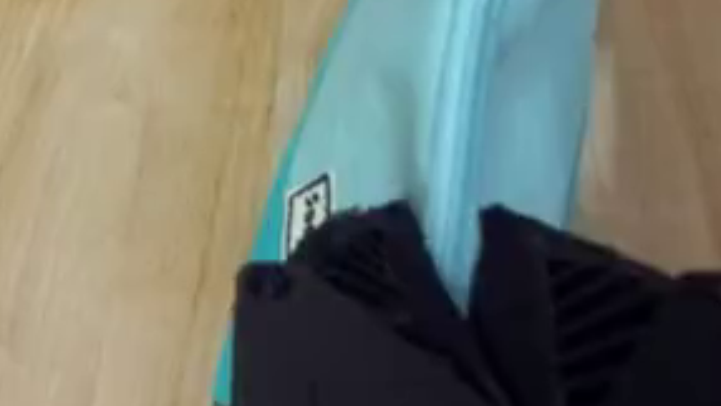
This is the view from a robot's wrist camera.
Please determine how far apart the spot at pixel (x=160, y=306) and the bag at (x=492, y=49) are.
Around 126mm
Between the bag at (x=492, y=49) and the spot at pixel (x=218, y=271), which is further from where the shot was taken?
The spot at pixel (x=218, y=271)
How far is the spot at pixel (x=175, y=286) from the spot at pixel (x=1, y=137)?
Around 91mm
